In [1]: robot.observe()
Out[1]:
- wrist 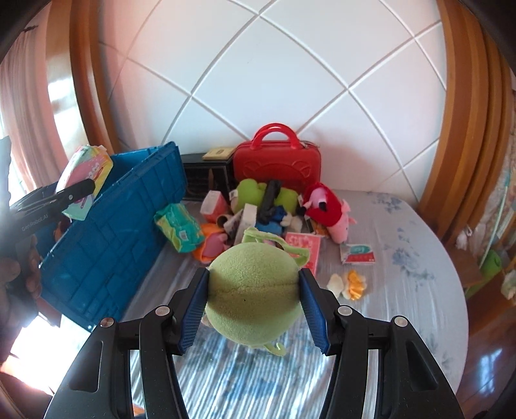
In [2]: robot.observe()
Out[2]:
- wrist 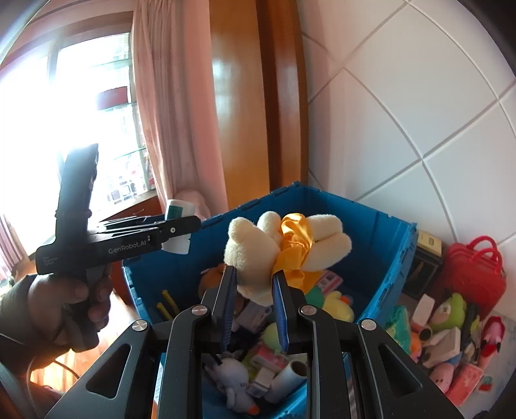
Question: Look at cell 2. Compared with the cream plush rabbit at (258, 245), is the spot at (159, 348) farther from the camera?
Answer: nope

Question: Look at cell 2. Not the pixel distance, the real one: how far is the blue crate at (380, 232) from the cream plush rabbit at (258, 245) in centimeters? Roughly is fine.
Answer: The real-world distance between the blue crate at (380, 232) and the cream plush rabbit at (258, 245) is approximately 49 cm.

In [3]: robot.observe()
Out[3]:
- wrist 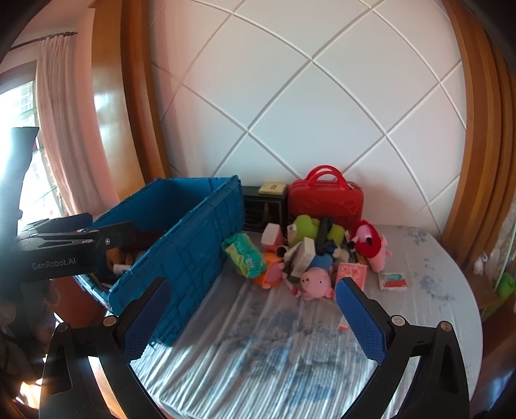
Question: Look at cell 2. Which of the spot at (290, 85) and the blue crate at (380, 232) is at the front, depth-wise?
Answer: In the depth comparison of the spot at (290, 85) and the blue crate at (380, 232), the closer one is the blue crate at (380, 232).

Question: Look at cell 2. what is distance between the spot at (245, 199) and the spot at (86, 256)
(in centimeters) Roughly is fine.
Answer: The distance from the spot at (245, 199) to the spot at (86, 256) is 85 cm.

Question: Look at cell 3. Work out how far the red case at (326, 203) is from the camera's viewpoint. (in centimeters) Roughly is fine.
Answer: In camera coordinates, the red case at (326, 203) has a depth of 69 cm.

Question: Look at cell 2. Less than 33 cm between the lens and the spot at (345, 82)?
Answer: nope

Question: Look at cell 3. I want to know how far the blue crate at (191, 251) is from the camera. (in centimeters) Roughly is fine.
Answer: The distance between the lens and the blue crate at (191, 251) is 46 cm.

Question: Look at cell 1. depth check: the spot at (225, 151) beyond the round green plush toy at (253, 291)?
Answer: yep

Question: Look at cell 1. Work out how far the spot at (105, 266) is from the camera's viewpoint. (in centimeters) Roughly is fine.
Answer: Looking through the camera, the spot at (105, 266) is about 35 cm away.

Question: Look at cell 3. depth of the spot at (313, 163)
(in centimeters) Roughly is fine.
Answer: Seen from the camera, the spot at (313, 163) lies at a depth of 81 cm.

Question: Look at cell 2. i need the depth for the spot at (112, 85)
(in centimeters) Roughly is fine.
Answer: The spot at (112, 85) is at a depth of 92 cm.

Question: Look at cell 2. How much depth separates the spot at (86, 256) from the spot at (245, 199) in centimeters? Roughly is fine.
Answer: Compared with the spot at (86, 256), the spot at (245, 199) is farther from the lens by 83 cm.

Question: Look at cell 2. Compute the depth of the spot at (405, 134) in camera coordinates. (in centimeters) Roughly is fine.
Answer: The camera is separated from the spot at (405, 134) by 46 cm.

